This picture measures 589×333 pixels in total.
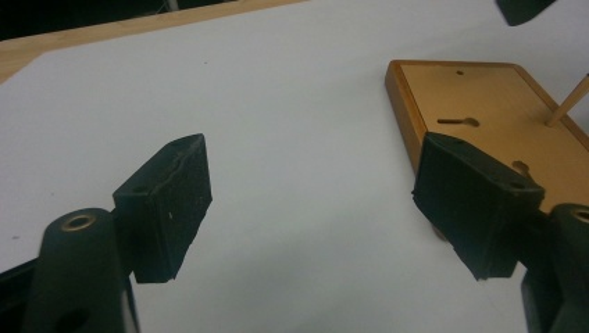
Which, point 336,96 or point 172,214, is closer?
point 172,214

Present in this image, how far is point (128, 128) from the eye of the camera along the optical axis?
23.0 cm

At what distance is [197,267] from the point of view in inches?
6.23

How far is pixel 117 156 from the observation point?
0.689ft

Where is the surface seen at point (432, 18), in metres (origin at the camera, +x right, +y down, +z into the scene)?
(0.182, -0.192, 0.389)

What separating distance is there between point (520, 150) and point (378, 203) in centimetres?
10.4

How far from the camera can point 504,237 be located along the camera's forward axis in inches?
2.95

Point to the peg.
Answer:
(568, 104)

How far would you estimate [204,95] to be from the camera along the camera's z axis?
0.26m

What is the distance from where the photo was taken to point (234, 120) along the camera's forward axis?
9.46 inches

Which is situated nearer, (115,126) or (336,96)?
(115,126)

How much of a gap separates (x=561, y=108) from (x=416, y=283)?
170 millimetres

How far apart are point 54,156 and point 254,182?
0.14 m

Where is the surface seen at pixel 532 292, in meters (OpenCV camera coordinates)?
(0.052, 0.027, 0.065)

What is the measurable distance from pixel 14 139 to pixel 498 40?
0.48 metres

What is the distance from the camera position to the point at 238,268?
158mm

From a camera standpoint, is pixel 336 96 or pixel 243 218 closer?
pixel 243 218

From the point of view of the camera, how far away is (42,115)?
237mm
